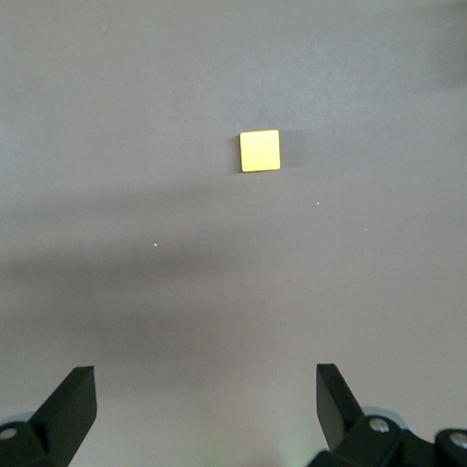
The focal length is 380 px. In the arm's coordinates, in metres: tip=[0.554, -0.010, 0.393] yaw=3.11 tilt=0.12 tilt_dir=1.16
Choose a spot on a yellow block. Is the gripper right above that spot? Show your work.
Yellow block: pixel (260, 152)
Going straight down, the gripper lands at: (233, 213)
Gap right in the image ≈ 0.038 m
Gap up in the image ≈ 0.088 m
Image right, in the arm's axes = (cos(yaw), sin(yaw)) = (cos(3.11), sin(3.11)) = (-1.000, 0.032)
Image up, in the arm's axes = (-sin(yaw), cos(yaw)) = (-0.032, -1.000)
Move = gap right * image right + gap up * image up = 0.038 * (-1.000, 0.032) + 0.088 * (-0.032, -1.000) = (-0.041, -0.087) m
Target = tip + move = (0.554, -0.010) + (-0.041, -0.087) = (0.513, -0.097) m
Distance to move = sqrt((-0.041)^2 + (-0.087)^2) = 0.096 m
Lined up (within 0.02 m)? 0.096 >= 0.02, so no
